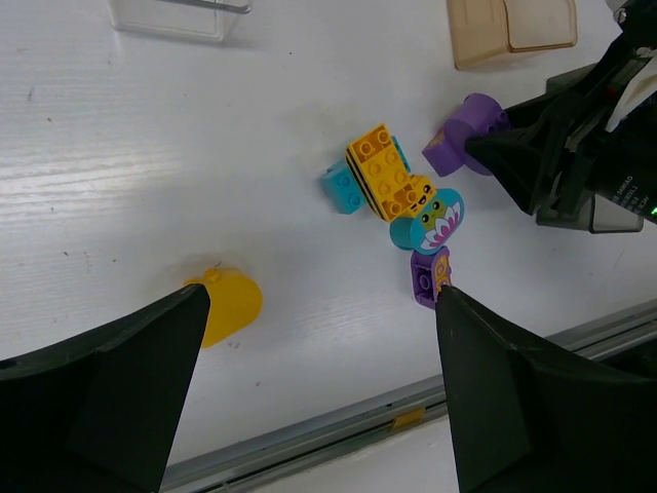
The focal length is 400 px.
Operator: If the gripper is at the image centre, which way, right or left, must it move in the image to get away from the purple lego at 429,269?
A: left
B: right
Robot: A
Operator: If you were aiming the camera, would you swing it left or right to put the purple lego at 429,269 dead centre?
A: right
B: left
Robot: A
